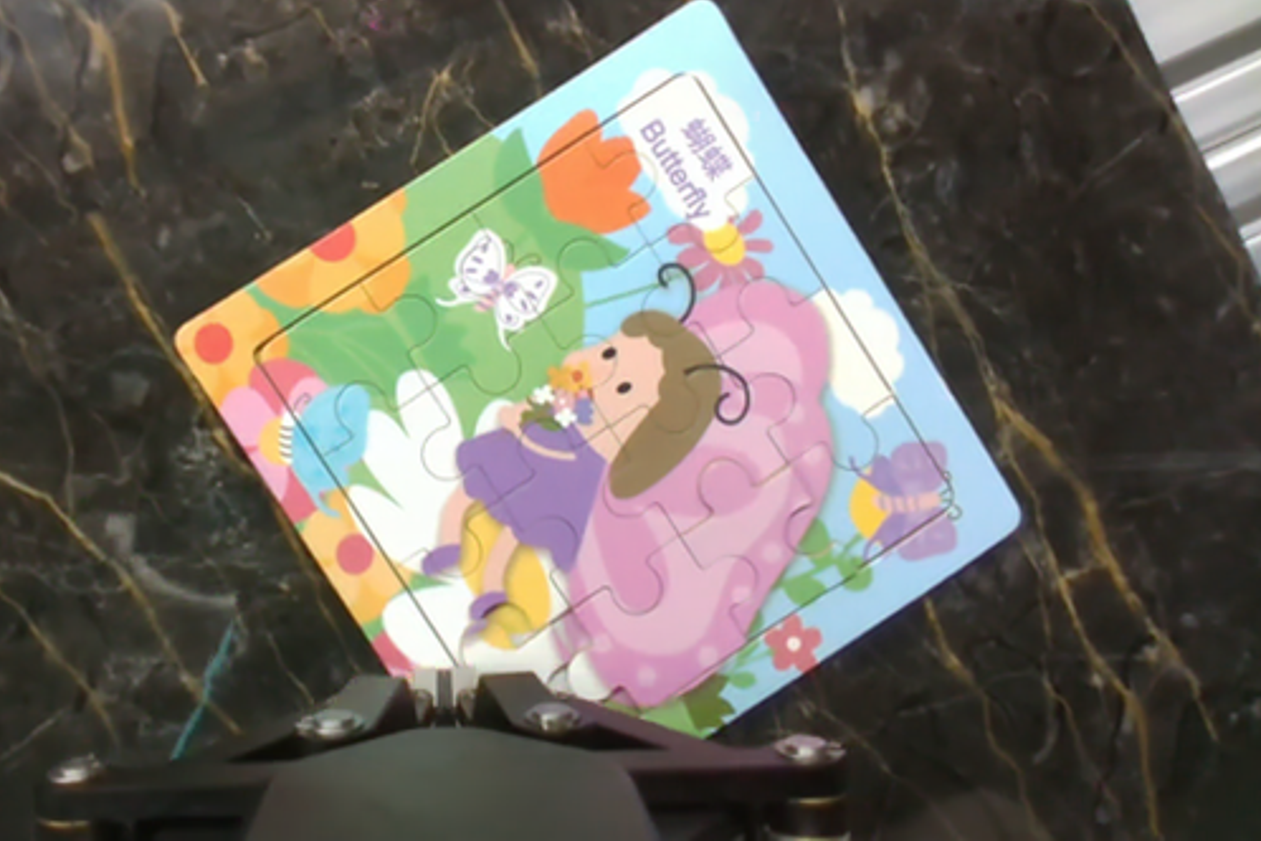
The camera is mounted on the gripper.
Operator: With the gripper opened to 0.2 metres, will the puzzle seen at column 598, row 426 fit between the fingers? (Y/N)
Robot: Y
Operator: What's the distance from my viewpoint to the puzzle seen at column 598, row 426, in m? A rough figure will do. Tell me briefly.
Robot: The depth of the puzzle seen at column 598, row 426 is 0.27 metres.
